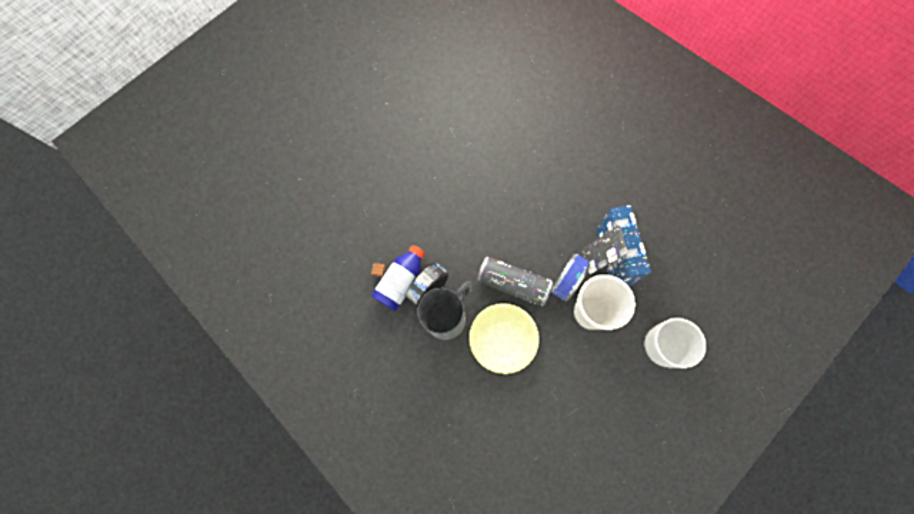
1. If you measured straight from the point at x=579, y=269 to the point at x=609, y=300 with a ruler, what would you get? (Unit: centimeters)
around 9.5 cm
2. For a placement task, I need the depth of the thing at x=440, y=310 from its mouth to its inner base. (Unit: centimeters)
around 10.1 cm
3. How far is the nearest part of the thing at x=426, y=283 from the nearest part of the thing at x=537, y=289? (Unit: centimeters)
around 5.6 cm
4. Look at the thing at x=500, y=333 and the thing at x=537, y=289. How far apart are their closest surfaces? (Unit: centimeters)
around 2.0 cm
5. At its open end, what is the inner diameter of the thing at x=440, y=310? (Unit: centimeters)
around 7.7 cm
